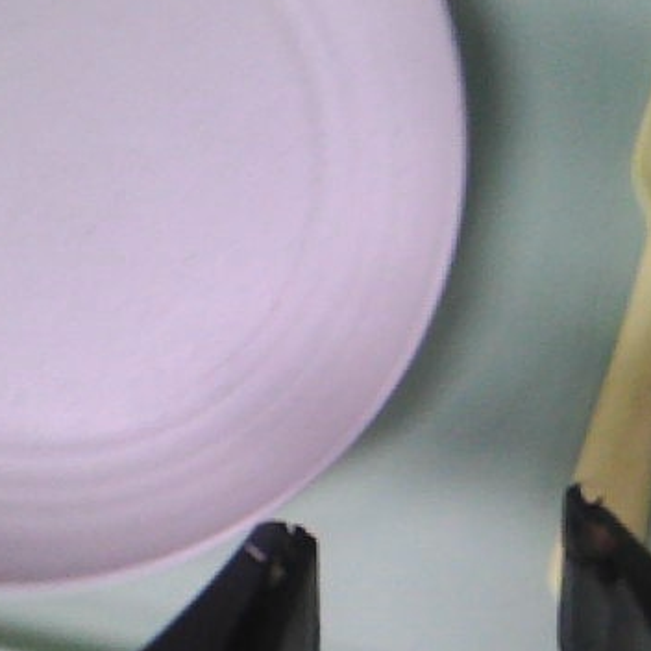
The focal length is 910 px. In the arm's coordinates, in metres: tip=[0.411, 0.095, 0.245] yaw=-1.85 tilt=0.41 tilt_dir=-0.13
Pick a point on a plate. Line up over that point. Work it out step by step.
Plate: pixel (148, 150)
Spot straight below the gripper: (464, 476)
Gap right in the image ≈ -0.080 m
Gap up in the image ≈ 0.088 m
Image right, in the arm's axes = (cos(yaw), sin(yaw)) = (cos(-1.85), sin(-1.85)) = (-0.276, -0.961)
Image up, in the arm's axes = (-sin(yaw), cos(yaw)) = (0.961, -0.276)
Move = gap right × image right + gap up × image up = -0.080 × (-0.276, -0.961) + 0.088 × (0.961, -0.276) = (0.107, 0.053) m
New position = tip + move = (0.411, 0.095) + (0.107, 0.053) = (0.518, 0.148) m
Distance to move = √(0.107² + 0.053²) = 0.119 m
Already lined up (within 0.02 m)? 0.119 ≥ 0.02, so no
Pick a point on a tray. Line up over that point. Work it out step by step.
Tray: pixel (431, 520)
Spot straight below the gripper: (464, 476)
Gap right in the image ≈ -0.009 m
Gap up in the image ≈ -0.011 m
Image right, in the arm's axes = (cos(yaw), sin(yaw)) = (cos(-1.85), sin(-1.85)) = (-0.276, -0.961)
Image up, in the arm's axes = (-sin(yaw), cos(yaw)) = (0.961, -0.276)
Move = gap right × image right + gap up × image up = -0.009 × (-0.276, -0.961) + (-0.011) × (0.961, -0.276) = (-0.008, 0.012) m
New position = tip + move = (0.411, 0.095) + (-0.008, 0.012) = (0.403, 0.107) m
Distance to move = √((-0.008)² + 0.012²) = 0.014 m
Already lined up (within 0.02 m)? 0.014 < 0.02, so yes
